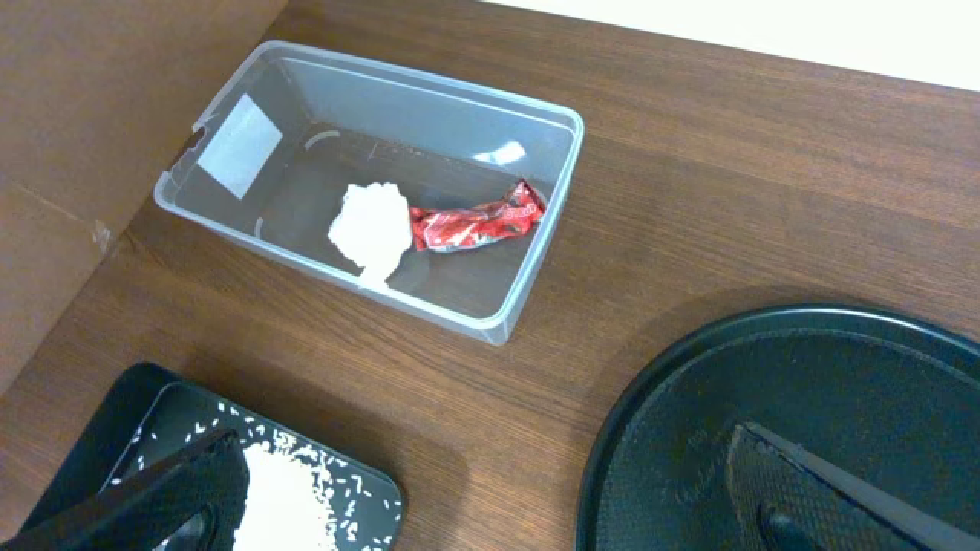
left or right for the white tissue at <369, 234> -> left
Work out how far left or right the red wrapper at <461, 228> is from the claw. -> left: 26 mm
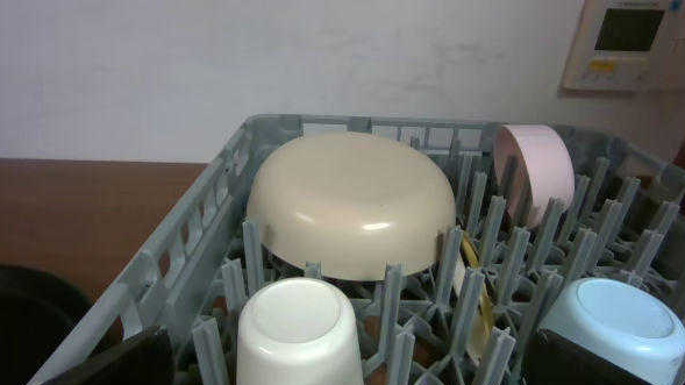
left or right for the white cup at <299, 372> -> left
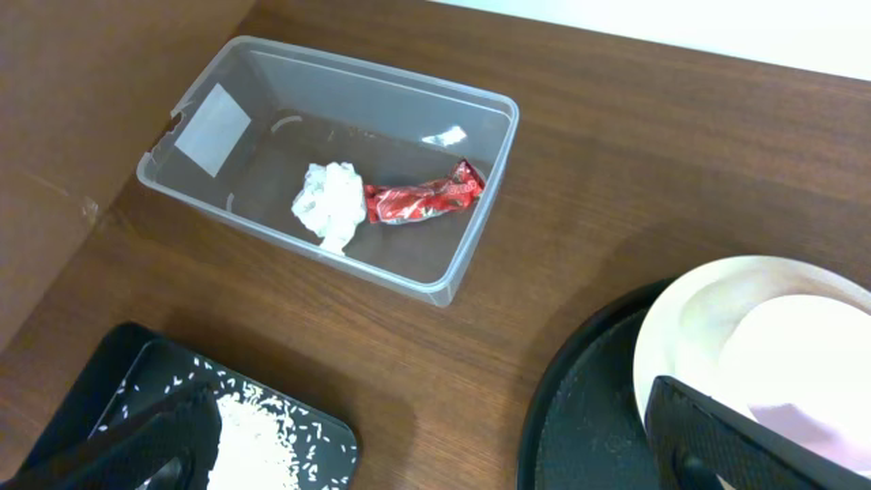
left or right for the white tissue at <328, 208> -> left
